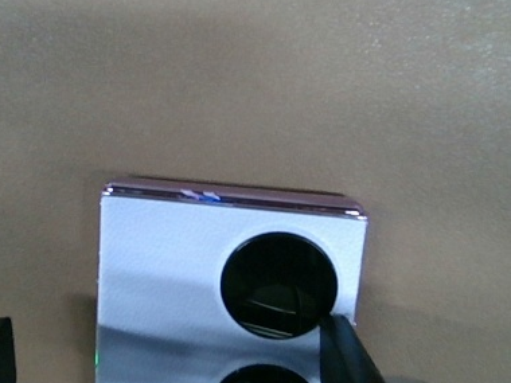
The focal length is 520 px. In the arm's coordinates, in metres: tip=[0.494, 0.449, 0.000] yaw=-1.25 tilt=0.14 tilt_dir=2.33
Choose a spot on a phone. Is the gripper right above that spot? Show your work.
Phone: at (230, 317)
Spot straight below the gripper: (167, 325)
Error right in the image ≈ 0.020 m
Error up in the image ≈ 0.013 m
Image right, in the arm's axes = (cos(yaw), sin(yaw)) = (cos(-1.25), sin(-1.25)) = (0.315, -0.949)
Image up, in the arm's axes = (-sin(yaw), cos(yaw)) = (0.949, 0.315)
Move = error right × image right + error up × image up = 0.020 × (0.315, -0.949) + 0.013 × (0.949, 0.315) = (0.019, -0.015) m
Goal = tip + move = (0.494, 0.449) + (0.019, -0.015) = (0.513, 0.434) m
Length of the move = √(0.019² + (-0.015)²) = 0.024 m
Lined up (within 0.02 m)? 0.024 ≥ 0.02, so no
